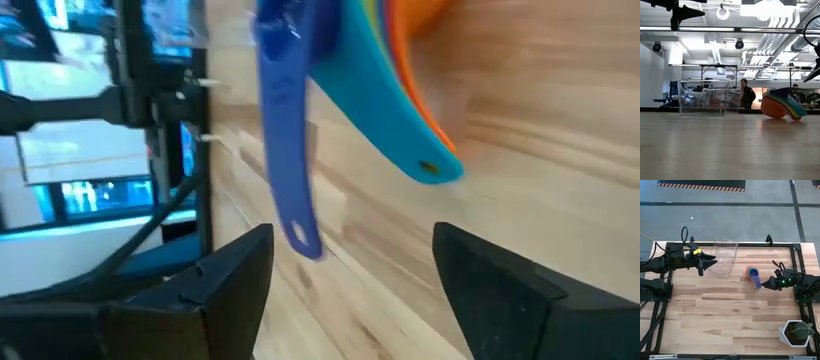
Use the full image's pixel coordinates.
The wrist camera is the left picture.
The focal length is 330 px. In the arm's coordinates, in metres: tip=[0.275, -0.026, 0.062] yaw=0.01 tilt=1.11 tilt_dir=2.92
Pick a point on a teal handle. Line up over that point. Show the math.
Teal handle: pixel (401, 130)
Where the gripper would land: (494, 212)
Offset right in the picture ≈ -0.012 m
Offset up in the picture ≈ 0.035 m
Picture right, in the arm's axes = (cos(yaw), sin(yaw)) = (cos(0.01), sin(0.01)) = (1.000, 0.010)
Picture up, in the arm's axes = (-sin(yaw), cos(yaw)) = (-0.010, 1.000)
Move = offset right × picture right + offset up × picture up = -0.012 × (1.000, 0.010) + 0.035 × (-0.010, 1.000) = (-0.012, 0.035) m
Target = tip + move = (0.275, -0.026) + (-0.012, 0.035) = (0.263, 0.009) m
Length of the move = √((-0.012)² + 0.035²) = 0.037 m
Lined up already (within 0.02 m)? 0.037 ≥ 0.02, so no
